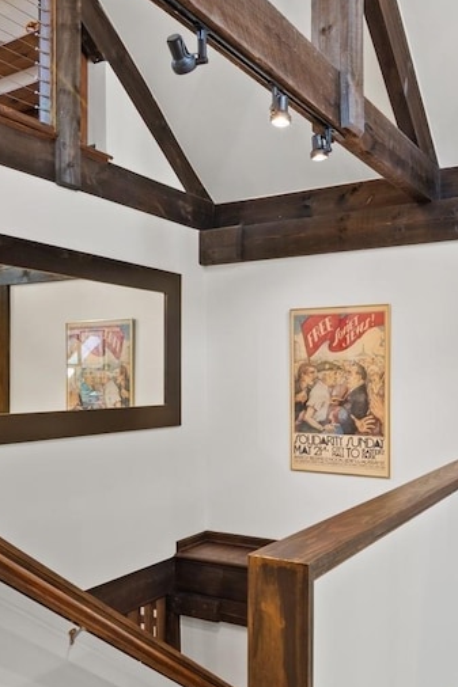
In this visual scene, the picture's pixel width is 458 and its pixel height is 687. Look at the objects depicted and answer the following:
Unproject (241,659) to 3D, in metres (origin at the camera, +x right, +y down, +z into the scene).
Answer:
(0.09, 2.16, 4.60)

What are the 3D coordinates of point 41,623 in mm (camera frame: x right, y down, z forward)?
(-762, 1160, 2875)

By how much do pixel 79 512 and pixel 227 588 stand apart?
1.22 metres

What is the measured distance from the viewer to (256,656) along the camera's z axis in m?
1.31

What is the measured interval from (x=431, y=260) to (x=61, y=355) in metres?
2.74

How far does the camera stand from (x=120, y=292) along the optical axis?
16.2ft

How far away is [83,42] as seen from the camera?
14.2 feet

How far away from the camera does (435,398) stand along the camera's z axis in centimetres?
425

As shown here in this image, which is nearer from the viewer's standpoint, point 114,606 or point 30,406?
point 114,606

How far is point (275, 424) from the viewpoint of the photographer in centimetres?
490

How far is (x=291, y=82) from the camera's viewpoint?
2559 millimetres

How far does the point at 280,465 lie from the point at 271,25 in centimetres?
313

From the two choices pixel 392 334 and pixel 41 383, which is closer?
pixel 392 334

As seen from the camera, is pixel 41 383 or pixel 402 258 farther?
pixel 41 383

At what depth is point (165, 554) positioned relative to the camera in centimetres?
474

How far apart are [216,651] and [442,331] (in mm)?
2691

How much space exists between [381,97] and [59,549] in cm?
317

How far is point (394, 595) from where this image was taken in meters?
1.73

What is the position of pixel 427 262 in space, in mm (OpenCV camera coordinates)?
(1276, -516, 4306)

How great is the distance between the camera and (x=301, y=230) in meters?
4.77

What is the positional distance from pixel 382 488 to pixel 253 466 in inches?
39.4
